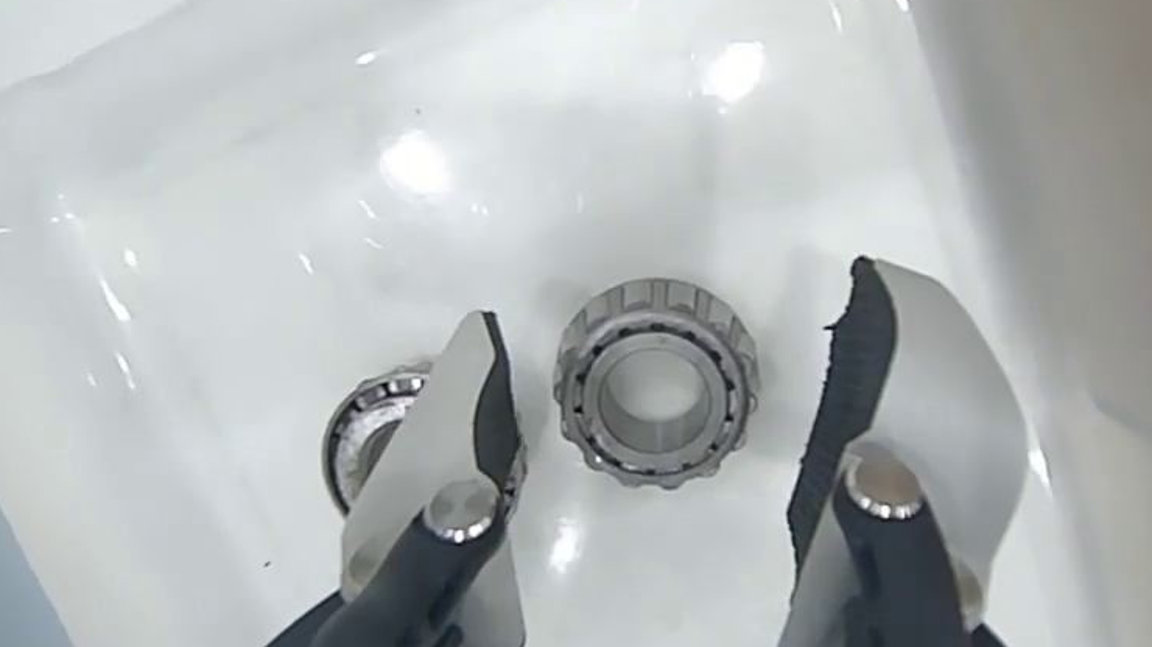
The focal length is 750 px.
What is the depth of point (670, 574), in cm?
15.6
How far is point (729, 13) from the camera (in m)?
0.129
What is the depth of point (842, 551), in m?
0.080
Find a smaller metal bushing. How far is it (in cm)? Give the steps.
Location: (656, 364)
Edge pixels: (656, 279), (656, 484)
Size in the image = 484 − 279 = 205 px
Real size ≈ 3.8 cm
Depth = focal length × real size / size in the image = 750 × 3.8 / 205 = 13.9 cm
